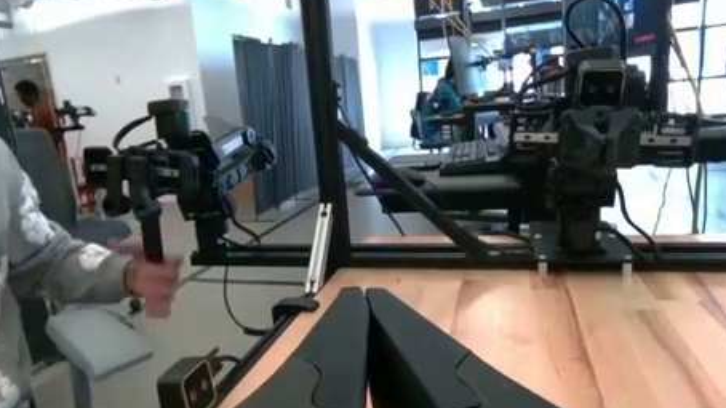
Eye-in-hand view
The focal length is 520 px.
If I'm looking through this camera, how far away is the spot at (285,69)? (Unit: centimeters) 450.7
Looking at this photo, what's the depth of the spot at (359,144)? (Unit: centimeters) 78.8
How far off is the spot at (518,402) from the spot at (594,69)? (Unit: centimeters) 62.3
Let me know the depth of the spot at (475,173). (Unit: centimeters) 111.4
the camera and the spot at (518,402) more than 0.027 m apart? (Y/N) Y
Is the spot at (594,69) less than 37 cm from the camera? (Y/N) N
